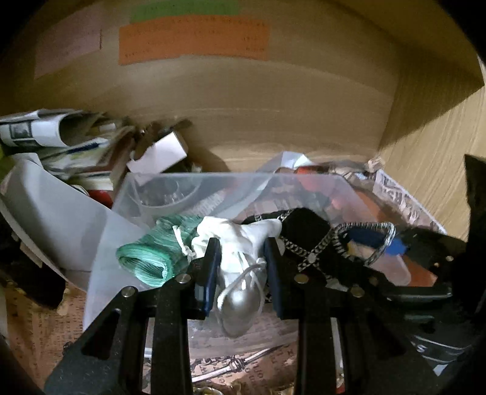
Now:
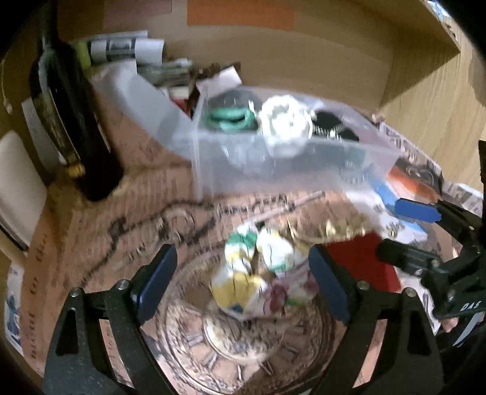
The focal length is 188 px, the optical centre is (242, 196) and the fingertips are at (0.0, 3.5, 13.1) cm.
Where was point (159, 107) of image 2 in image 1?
[77, 212]
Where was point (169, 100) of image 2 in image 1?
[89, 196]
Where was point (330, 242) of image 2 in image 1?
out of view
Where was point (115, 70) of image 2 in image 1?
[20, 166]
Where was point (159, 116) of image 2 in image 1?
[79, 224]
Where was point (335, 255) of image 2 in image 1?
out of view
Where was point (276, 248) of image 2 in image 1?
out of view
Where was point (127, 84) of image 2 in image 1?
[35, 184]
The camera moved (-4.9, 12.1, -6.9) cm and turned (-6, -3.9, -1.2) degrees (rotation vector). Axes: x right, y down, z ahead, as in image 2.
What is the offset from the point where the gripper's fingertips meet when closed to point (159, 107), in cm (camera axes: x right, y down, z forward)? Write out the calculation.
Same point in image 1: (77, 212)
Lens distortion: too large to triangulate
Depth by eye ≈ 21.9 cm
Right of the camera ≈ -11.6 cm
Down from the camera ≈ -12.3 cm
Offset = (right, down, depth) − fingertips = (-11.6, -12.3, 21.9) − (0.0, 3.5, 13.1) = (-11.6, -15.8, 8.8) cm
Between the fingers? no
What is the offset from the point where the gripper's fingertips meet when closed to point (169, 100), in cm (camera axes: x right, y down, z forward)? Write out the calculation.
Same point in image 1: (89, 196)
Lens distortion: too large to triangulate
Depth by eye ≈ 23.0 cm
Right of the camera ≈ -10.5 cm
Down from the camera ≈ -13.9 cm
Offset = (right, down, depth) − fingertips = (-10.5, -13.9, 23.0) − (0.0, 3.5, 13.1) = (-10.5, -17.4, 9.9) cm
Between the fingers? no
